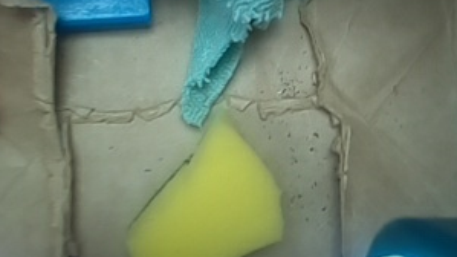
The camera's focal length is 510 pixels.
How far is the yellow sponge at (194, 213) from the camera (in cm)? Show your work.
Actual size ≈ 5.3 cm
Endpoints: (131, 256), (265, 166)
Size in the image = √((265 - 131)² + (256 - 166)²) = 161 px
Depth = focal length · actual size / size in the image = 510 · 5.3 / 161 = 16.8 cm
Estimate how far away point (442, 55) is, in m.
0.191
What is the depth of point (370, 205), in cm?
18.7
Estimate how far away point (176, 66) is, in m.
0.196
